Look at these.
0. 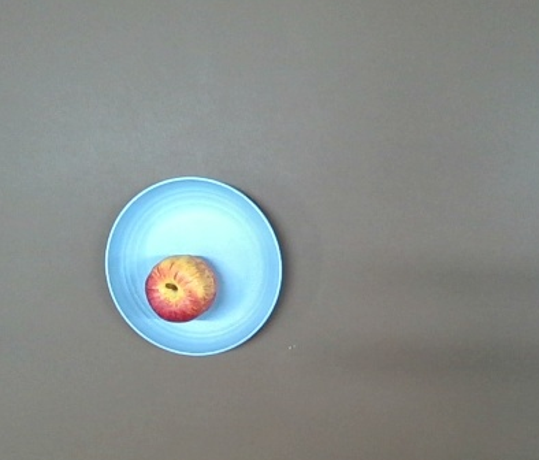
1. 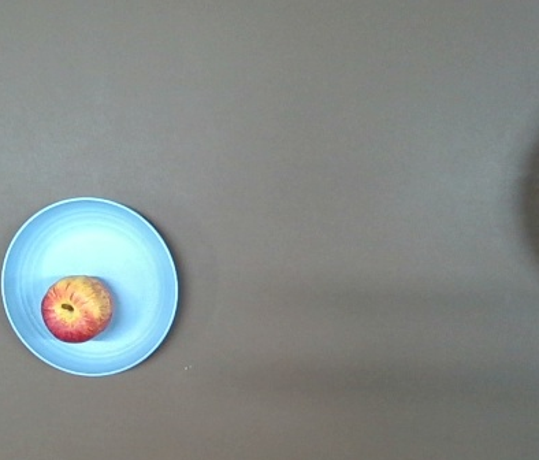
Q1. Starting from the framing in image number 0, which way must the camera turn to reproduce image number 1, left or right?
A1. right

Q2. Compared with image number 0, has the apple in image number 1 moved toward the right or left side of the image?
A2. left

